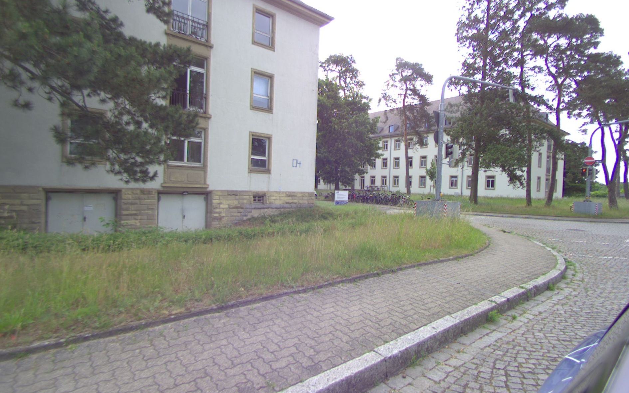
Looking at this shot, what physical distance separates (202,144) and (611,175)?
109ft

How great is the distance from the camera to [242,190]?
18.3 meters

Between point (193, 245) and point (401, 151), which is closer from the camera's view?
point (193, 245)

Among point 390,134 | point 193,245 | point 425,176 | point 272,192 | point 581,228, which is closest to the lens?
point 193,245

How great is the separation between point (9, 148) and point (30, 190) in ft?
5.28

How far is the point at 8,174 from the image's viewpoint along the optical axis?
12.2m

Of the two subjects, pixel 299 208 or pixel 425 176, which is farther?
pixel 425 176

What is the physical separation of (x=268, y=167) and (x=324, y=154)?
13.4 meters

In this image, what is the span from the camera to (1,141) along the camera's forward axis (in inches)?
472

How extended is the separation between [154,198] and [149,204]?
33 centimetres

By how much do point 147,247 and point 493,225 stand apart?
14225 millimetres

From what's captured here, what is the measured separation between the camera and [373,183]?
69.5 meters

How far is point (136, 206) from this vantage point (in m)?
15.0

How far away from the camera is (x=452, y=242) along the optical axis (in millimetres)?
8180

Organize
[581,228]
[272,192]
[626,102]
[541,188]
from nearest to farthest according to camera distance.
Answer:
1. [581,228]
2. [272,192]
3. [626,102]
4. [541,188]

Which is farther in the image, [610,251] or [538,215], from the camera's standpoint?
[538,215]

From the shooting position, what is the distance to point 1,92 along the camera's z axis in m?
11.9

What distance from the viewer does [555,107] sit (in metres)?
26.8

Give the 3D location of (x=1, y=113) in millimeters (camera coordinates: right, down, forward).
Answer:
(-11529, -2919, 11953)

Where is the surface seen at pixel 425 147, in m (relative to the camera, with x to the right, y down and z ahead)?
(20.13, -8.56, 59.98)

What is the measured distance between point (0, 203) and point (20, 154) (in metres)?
1.84

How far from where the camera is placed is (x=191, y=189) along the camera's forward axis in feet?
54.3

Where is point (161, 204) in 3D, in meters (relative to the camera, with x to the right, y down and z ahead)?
(-7.47, 0.36, 15.99)
